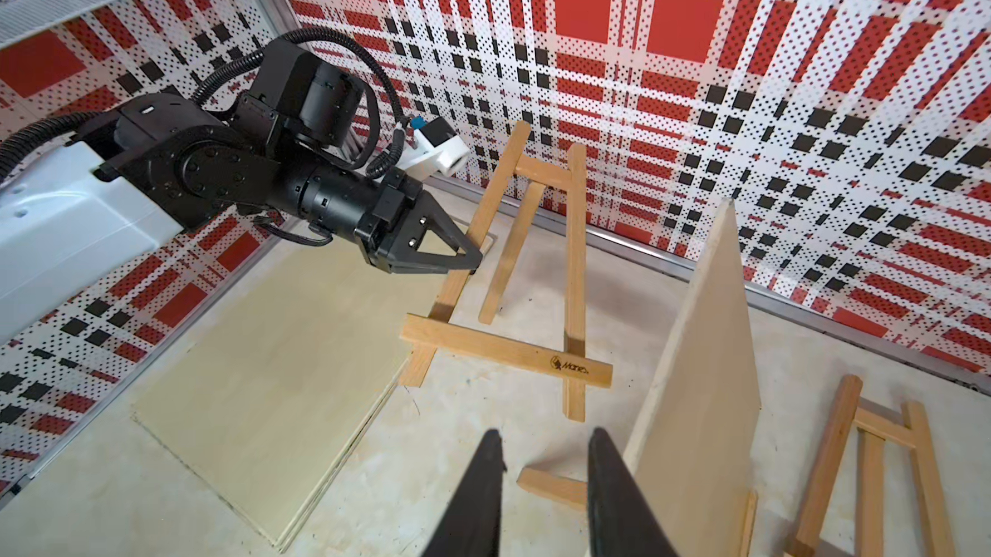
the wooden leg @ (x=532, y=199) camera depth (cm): 45.0
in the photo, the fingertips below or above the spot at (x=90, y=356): below
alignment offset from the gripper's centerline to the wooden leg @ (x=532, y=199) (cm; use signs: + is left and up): [1.0, -7.0]
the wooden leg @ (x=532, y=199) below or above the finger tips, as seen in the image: above
